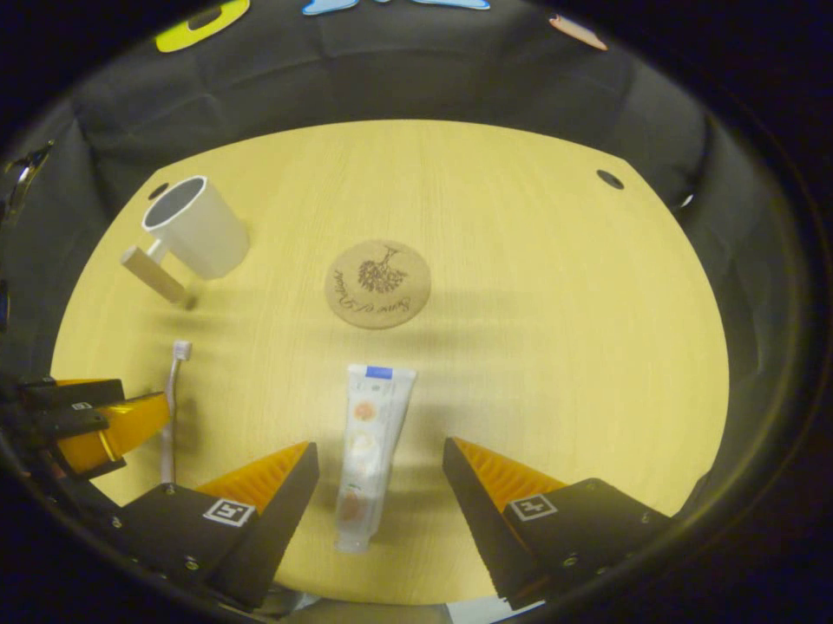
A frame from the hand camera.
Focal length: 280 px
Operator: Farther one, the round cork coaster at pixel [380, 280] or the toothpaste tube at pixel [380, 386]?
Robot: Farther: the round cork coaster
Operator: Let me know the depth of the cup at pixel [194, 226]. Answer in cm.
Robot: It's roughly 18.9 cm from the lens.
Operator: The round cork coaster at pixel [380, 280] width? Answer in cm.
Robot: Around 9.3 cm, I'd say.
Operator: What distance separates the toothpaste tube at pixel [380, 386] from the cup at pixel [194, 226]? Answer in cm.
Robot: Approximately 21.8 cm.
